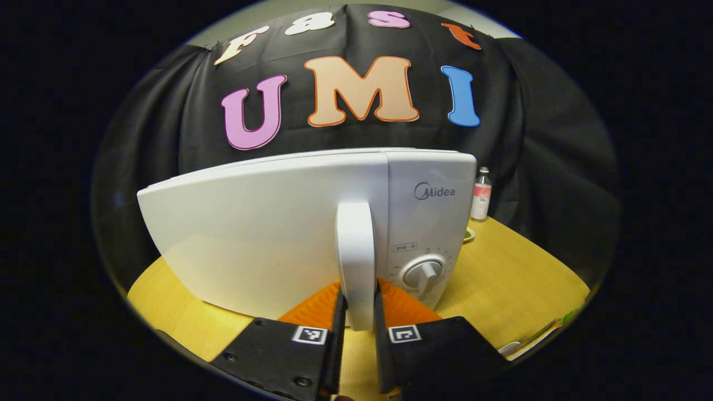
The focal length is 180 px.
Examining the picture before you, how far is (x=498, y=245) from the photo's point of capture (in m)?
0.307

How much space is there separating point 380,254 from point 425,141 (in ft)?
1.668

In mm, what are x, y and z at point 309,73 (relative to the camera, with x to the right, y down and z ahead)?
(-150, -473, 401)

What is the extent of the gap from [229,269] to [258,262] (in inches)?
1.71

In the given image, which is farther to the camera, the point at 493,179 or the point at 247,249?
the point at 493,179

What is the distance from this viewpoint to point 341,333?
0.072 meters

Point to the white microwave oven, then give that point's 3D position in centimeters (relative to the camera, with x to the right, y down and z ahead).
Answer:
(250, 234), at (-7.7, 2.4, 11.1)

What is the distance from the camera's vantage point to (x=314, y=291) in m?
0.133

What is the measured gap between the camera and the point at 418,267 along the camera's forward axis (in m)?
0.123

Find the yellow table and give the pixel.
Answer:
(501, 278)

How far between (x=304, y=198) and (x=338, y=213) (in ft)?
0.077

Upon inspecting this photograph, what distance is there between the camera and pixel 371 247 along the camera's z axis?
0.301 ft

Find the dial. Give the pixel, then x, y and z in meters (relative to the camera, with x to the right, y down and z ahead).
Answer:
(424, 273), at (0.052, 0.059, 0.121)

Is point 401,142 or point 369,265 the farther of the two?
point 401,142

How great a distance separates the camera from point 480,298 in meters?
0.188

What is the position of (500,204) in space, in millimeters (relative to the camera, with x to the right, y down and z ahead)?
(616, -2, 580)

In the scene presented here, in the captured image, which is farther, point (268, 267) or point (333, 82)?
point (333, 82)

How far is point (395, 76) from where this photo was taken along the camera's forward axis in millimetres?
416

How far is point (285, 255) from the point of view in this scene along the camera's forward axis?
0.118 metres
